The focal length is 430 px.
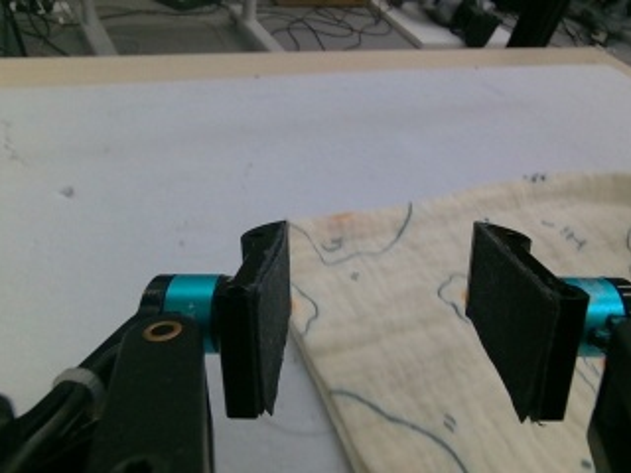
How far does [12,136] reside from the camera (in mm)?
217

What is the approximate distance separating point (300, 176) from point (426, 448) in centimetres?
14.4

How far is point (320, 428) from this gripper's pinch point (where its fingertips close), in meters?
0.065

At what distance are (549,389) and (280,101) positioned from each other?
0.807 feet

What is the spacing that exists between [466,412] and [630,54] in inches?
128.82

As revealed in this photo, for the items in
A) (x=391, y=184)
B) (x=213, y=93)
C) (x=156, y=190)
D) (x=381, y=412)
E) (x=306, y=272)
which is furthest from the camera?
(x=213, y=93)

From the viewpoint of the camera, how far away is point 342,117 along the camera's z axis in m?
0.278

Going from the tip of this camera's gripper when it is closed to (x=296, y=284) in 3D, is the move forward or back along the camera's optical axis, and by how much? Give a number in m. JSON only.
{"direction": "forward", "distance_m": 0.068}

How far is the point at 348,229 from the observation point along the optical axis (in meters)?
0.208

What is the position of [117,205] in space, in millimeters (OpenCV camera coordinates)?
(-88, -14, 196)

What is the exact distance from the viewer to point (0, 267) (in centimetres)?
16.6

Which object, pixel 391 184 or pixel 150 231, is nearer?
pixel 150 231

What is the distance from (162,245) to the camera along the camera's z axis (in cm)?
18.5

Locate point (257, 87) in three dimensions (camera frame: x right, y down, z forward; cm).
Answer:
(-3.8, -9.9, 28.6)

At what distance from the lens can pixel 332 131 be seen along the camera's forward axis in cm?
26.5

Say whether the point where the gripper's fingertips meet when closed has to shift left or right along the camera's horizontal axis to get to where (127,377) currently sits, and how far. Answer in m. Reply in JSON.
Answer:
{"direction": "left", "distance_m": 0.043}

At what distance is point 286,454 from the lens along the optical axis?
0.444 feet

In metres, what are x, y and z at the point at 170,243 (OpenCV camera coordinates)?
(-0.061, 0.003, 0.186)

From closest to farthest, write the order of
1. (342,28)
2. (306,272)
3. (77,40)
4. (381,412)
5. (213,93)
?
(381,412), (306,272), (213,93), (77,40), (342,28)

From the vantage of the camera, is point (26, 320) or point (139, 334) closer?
point (139, 334)

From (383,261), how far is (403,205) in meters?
0.043

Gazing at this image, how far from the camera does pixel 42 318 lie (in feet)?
0.508

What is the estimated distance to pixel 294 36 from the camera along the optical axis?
1.882 metres

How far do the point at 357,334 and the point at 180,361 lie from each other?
0.112 metres

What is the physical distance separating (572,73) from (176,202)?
402 millimetres

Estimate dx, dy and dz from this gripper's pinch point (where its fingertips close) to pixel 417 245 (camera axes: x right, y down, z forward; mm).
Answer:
(34, -3, 95)

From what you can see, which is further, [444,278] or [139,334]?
[444,278]
